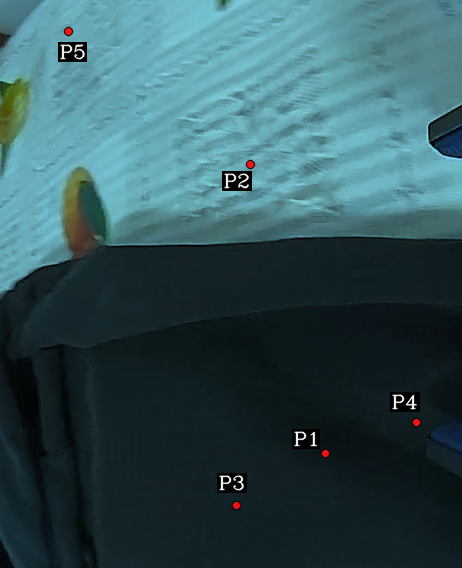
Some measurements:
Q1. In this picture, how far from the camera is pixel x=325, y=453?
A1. around 0.145 metres

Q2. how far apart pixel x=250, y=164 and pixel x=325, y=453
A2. around 0.100 metres

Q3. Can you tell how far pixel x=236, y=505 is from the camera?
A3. around 0.168 metres

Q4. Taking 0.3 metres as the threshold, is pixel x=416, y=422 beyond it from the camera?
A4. no

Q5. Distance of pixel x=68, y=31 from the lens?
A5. around 0.306 metres

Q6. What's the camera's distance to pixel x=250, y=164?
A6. around 0.187 metres

